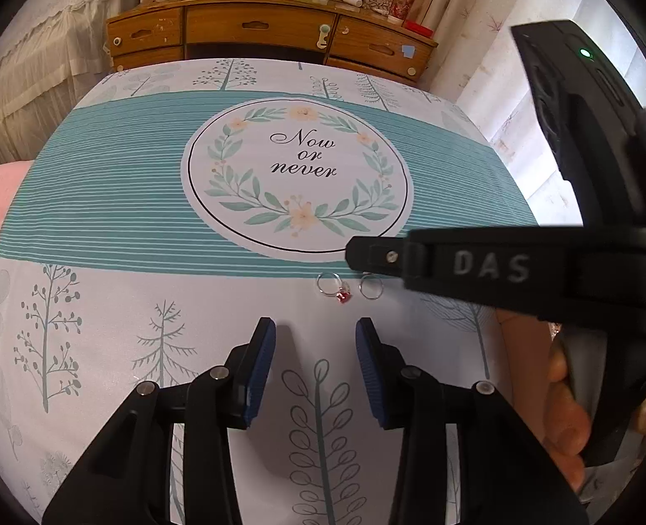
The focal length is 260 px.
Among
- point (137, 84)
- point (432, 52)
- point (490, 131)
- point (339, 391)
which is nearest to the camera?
point (339, 391)

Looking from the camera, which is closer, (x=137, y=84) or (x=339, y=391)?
(x=339, y=391)

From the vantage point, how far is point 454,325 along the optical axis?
0.166 meters

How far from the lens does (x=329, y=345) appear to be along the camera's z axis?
0.141 meters

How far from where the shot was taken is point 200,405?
0.062 metres

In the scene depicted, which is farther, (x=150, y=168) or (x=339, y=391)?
(x=150, y=168)

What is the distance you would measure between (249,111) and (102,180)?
0.159 m

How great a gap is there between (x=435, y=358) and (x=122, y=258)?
8.55 inches

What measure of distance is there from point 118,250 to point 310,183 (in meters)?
0.151

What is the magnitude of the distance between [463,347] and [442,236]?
0.437ft

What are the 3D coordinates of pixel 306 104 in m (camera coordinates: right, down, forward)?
(-0.017, -0.177, 0.248)

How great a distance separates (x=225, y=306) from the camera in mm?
136

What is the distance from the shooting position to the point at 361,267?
5.29 inches

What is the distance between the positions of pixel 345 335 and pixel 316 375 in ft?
0.095

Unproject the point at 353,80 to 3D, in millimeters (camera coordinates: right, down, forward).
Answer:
(49, -277, 317)

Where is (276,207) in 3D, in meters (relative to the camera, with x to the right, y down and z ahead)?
(-0.032, -0.038, 0.174)

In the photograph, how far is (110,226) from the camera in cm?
13.6

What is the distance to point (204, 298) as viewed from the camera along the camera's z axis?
0.135 metres

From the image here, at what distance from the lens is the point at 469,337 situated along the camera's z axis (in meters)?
0.164

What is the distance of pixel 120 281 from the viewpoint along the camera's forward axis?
0.124 m

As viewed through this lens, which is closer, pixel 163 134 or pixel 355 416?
pixel 355 416

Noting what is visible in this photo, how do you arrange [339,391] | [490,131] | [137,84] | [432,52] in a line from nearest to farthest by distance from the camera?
1. [339,391]
2. [137,84]
3. [490,131]
4. [432,52]

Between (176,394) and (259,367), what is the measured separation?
0.111 ft
